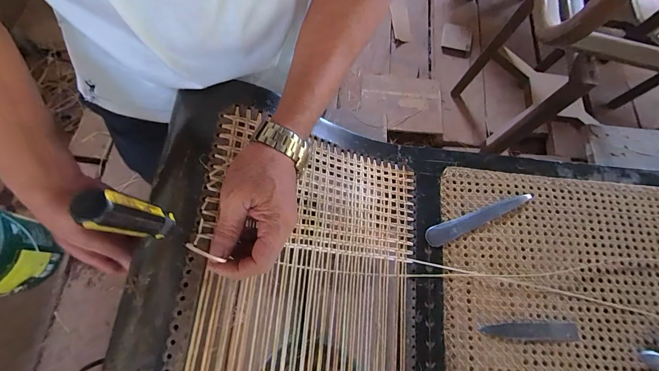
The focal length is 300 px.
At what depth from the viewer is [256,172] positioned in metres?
0.28

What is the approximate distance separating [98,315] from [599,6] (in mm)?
1581

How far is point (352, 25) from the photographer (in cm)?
29.3

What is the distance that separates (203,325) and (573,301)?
499 millimetres

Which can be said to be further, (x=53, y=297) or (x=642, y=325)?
(x=53, y=297)

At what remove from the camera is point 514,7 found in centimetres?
168.3

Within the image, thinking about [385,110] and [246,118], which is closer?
[246,118]

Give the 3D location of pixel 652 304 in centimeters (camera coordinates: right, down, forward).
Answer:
(46.9, 17.3, 43.2)

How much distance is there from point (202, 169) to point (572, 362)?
0.55 meters

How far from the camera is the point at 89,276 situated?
3.410 ft

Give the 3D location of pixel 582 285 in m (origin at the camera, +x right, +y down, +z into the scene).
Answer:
(0.373, 0.148, 0.438)

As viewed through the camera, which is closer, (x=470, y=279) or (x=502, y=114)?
(x=470, y=279)

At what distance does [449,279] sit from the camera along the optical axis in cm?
43.7

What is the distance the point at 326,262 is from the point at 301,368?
0.398 feet

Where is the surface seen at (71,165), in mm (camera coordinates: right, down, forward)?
(-302, -23, 347)

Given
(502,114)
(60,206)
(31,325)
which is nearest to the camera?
(60,206)

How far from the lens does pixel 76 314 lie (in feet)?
3.35

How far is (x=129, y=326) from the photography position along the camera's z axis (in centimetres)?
28.4

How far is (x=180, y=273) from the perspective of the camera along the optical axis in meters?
0.30

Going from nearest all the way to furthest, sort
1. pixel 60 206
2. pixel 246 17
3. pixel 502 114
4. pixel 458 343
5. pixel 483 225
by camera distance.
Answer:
1. pixel 246 17
2. pixel 60 206
3. pixel 458 343
4. pixel 483 225
5. pixel 502 114

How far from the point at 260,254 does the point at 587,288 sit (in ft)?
1.58

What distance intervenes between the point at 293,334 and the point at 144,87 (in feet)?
1.20

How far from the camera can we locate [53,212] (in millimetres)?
316
